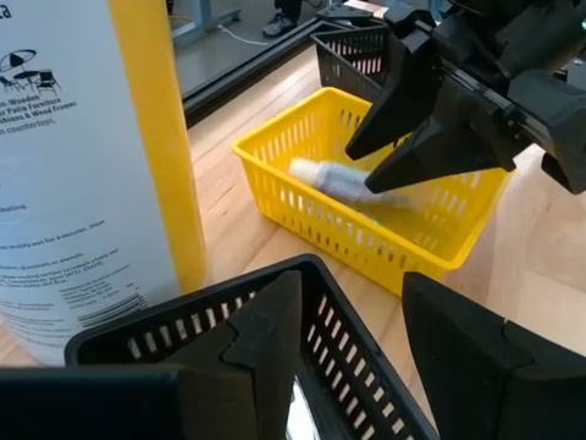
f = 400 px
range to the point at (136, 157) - 13.8 centimeters
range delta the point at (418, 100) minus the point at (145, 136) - 11.5 centimeters
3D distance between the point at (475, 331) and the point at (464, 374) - 0.8 centimeters
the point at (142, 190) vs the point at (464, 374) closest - the point at (464, 374)
